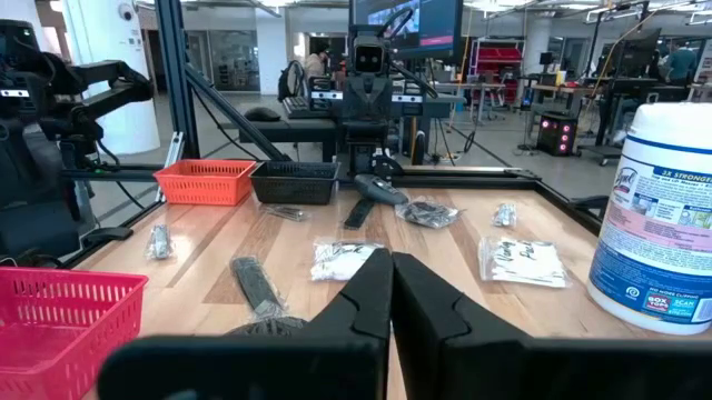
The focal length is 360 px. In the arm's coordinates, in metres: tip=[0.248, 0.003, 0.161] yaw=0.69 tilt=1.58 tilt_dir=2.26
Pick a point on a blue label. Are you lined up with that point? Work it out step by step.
Blue label: at (659, 292)
Spot straight below the gripper: below the picture
Gap right in the picture ≈ 0.280 m
Gap up in the picture ≈ 0.195 m
Picture right, in the arm's axes = (cos(yaw), sin(yaw)) = (cos(0.69), sin(0.69)) = (0.771, 0.637)
Picture up, in the arm's axes = (-sin(yaw), cos(yaw)) = (-0.637, 0.771)
Move = gap right × picture right + gap up × picture up = 0.280 × (0.771, 0.637) + 0.195 × (-0.637, 0.771) = (0.092, 0.329) m
Target = tip + move = (0.248, 0.003) + (0.092, 0.329) = (0.340, 0.332) m
Distance to move = √(0.092² + 0.329²) = 0.342 m
Lined up (within 0.02 m)? 0.342 ≥ 0.02, so no
